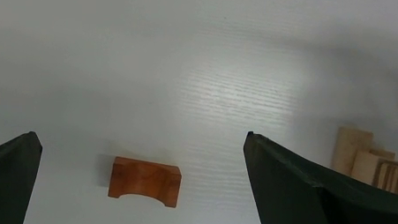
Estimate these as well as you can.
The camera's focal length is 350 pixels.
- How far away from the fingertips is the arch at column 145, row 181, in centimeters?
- 16.7 centimeters
